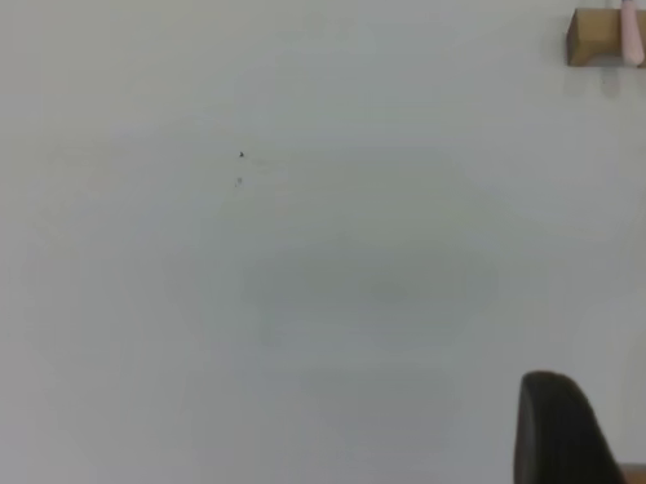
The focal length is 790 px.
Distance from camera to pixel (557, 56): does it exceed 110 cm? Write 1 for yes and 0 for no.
0
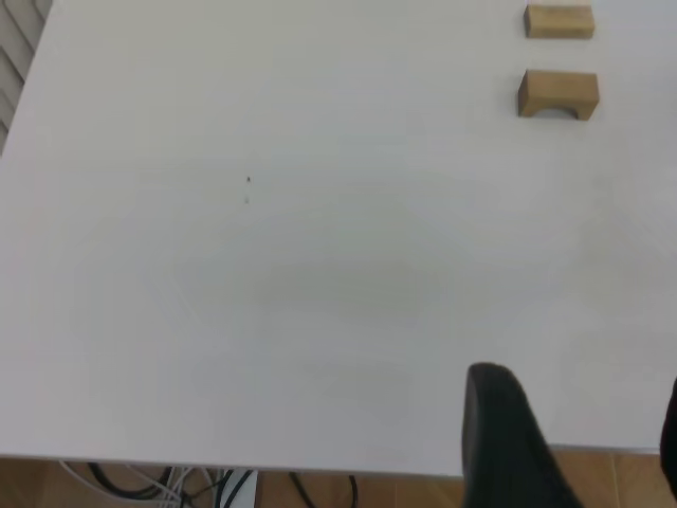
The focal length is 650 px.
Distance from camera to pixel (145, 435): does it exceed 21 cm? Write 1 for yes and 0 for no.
1
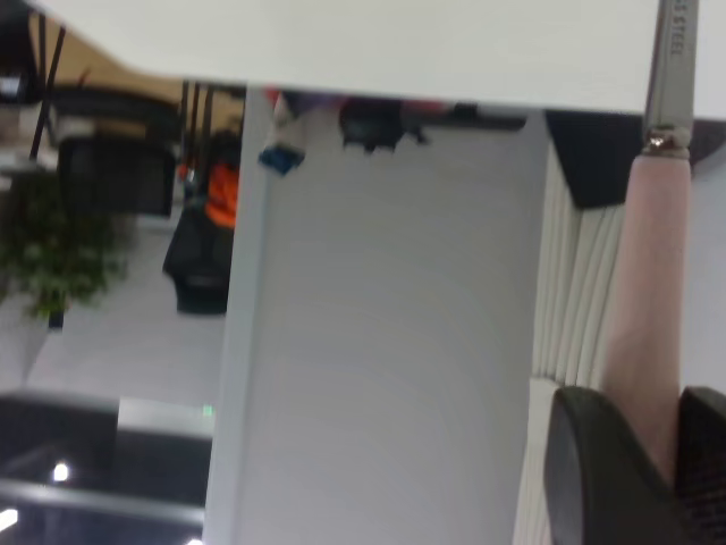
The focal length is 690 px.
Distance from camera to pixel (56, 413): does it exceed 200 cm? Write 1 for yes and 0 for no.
1
